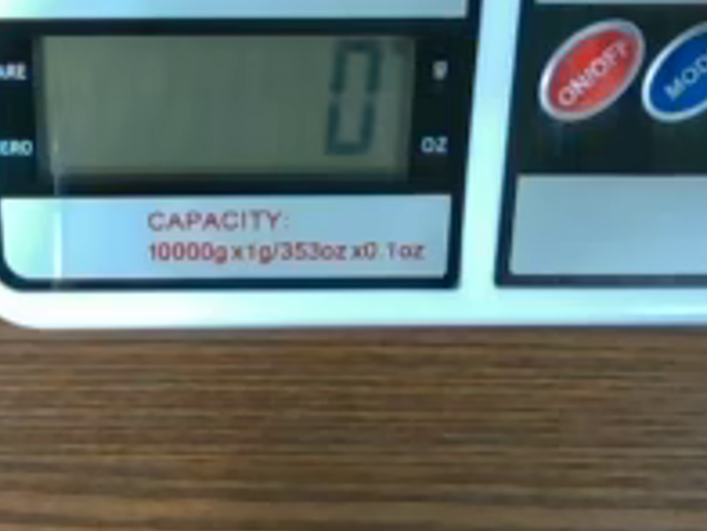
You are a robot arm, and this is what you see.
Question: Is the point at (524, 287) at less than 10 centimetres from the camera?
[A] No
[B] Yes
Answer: A

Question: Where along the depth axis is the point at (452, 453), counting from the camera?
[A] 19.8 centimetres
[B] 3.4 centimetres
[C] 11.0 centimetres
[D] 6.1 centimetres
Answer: A

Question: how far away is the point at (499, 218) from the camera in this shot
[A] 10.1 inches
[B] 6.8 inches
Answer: B

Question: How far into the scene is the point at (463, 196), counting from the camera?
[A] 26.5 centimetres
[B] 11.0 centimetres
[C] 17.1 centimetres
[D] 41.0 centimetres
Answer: C

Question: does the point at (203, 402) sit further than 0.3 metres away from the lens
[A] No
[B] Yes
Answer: A

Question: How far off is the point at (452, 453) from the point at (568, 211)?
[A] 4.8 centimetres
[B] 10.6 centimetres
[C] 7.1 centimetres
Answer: A

